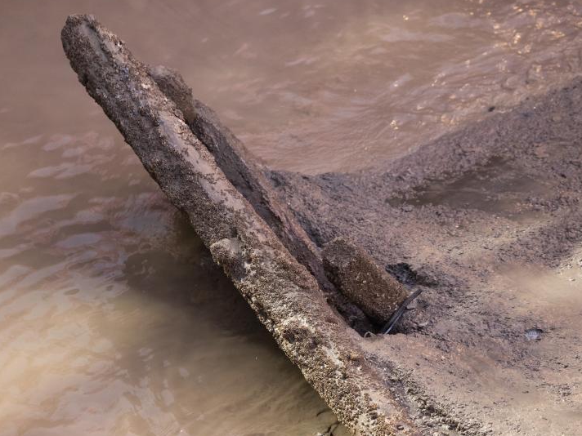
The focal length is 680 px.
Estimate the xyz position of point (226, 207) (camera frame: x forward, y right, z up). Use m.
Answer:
(2.84, -0.27, 0.04)

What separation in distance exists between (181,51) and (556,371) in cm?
415

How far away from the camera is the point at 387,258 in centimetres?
333

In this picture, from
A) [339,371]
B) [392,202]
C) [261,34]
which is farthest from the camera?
[261,34]

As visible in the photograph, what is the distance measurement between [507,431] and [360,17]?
177 inches

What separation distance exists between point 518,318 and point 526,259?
0.54m

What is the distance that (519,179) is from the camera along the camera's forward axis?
3.98 meters

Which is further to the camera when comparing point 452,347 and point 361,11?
point 361,11

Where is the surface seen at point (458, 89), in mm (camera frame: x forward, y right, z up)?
(5169, 1248, 961)

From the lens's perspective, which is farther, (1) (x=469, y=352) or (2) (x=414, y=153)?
(2) (x=414, y=153)

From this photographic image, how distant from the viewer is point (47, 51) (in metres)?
5.48

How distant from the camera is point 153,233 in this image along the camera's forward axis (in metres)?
4.01

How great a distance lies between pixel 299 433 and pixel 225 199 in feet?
3.34

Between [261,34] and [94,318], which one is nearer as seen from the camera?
[94,318]

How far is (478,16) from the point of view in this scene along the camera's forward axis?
5.88m

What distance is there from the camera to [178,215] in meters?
4.08

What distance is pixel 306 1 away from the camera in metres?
6.20

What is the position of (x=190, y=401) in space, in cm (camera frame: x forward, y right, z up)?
(300, -45, -82)

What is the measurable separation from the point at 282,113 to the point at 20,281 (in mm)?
2358

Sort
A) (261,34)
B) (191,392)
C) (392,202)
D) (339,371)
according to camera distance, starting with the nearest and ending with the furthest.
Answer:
(339,371) → (191,392) → (392,202) → (261,34)

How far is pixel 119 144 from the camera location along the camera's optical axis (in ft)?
15.6

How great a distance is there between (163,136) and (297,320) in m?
1.05

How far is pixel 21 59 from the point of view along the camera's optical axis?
5.39m
